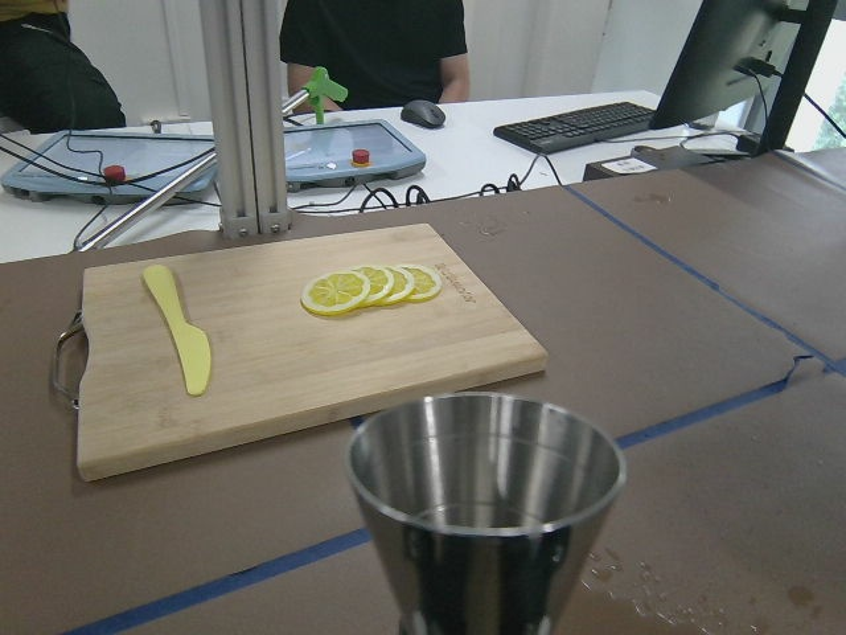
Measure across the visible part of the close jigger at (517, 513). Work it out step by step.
Real span ~ 4.0 cm
Endpoints: (362, 513), (604, 513)
Apparent span = 604 - 362 = 242 px
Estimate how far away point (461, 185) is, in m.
1.042
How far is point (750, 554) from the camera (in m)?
0.359
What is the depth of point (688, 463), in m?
0.415
